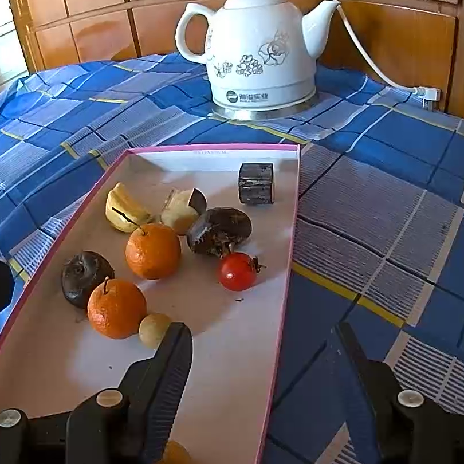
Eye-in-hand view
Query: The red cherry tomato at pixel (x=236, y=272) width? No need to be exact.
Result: About 25 mm.
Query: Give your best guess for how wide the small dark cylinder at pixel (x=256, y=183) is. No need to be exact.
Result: About 30 mm.
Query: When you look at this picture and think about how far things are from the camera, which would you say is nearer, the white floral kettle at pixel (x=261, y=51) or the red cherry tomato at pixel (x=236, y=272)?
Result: The red cherry tomato.
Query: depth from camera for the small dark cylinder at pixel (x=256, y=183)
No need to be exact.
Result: About 284 mm.
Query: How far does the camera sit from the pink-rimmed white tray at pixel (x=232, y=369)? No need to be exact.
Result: About 200 mm.
